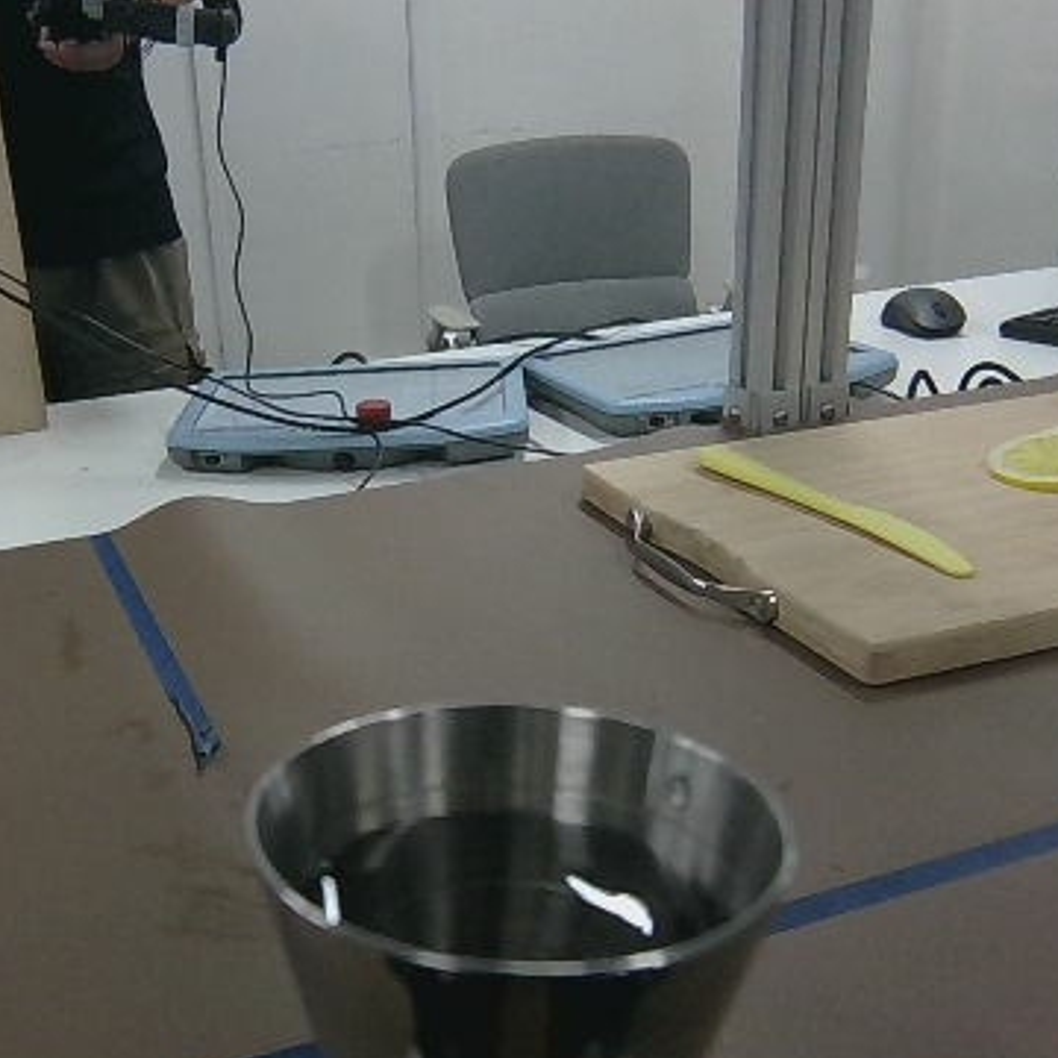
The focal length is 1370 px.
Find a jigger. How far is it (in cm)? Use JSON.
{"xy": [527, 1038], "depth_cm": 17.5}
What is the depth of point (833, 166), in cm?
73.0
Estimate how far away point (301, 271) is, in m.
2.667
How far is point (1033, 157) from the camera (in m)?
2.509
